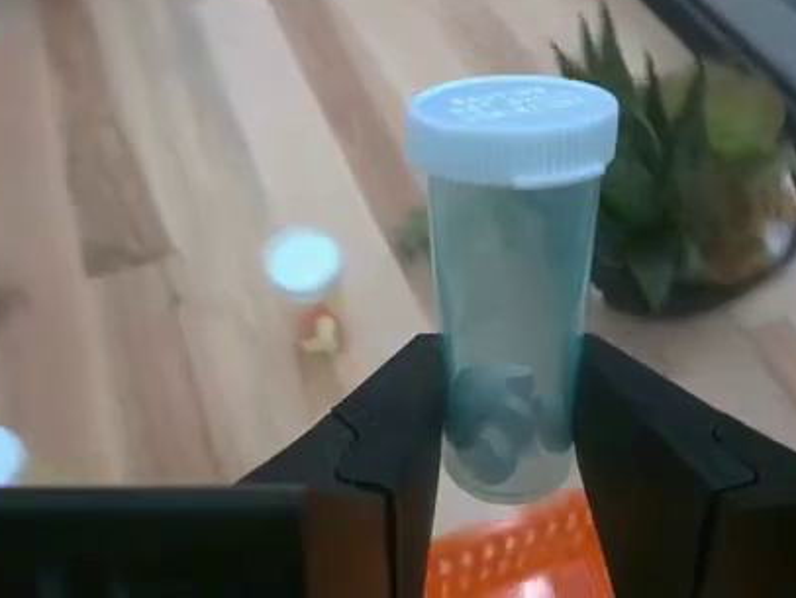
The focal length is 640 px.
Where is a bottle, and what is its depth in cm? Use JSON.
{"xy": [510, 144], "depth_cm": 7.2}
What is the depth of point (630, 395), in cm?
7.9
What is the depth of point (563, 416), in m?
0.10
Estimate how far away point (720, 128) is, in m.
0.22
